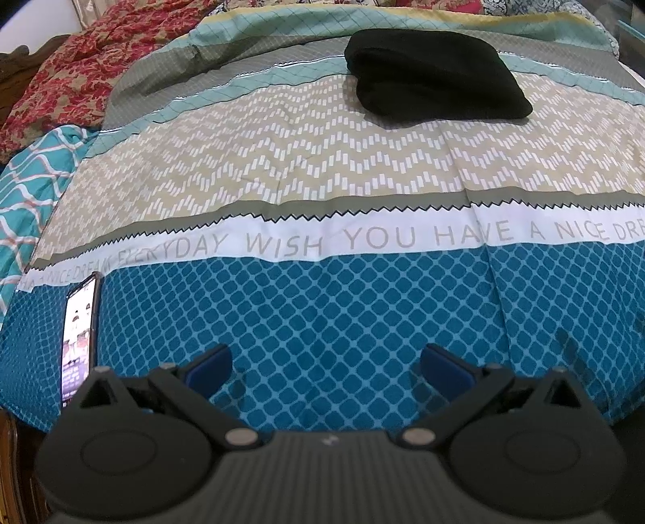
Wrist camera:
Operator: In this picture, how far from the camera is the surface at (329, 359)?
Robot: Roughly 18.3 cm.
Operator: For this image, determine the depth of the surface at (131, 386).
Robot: The depth is 8.0 cm.
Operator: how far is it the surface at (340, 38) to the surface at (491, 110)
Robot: Roughly 36.8 cm.
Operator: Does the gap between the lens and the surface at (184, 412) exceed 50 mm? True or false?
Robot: true
